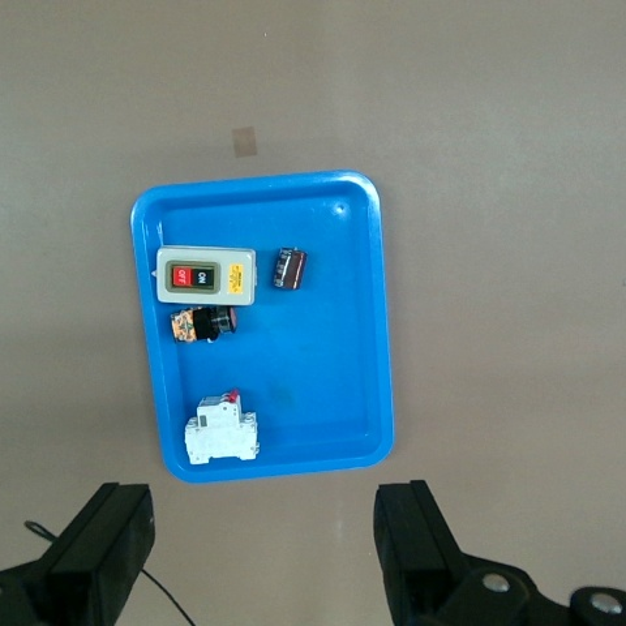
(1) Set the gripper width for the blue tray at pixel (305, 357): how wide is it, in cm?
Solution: 26.2 cm or so.
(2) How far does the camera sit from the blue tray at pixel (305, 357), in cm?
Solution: I'd estimate 58.5 cm.
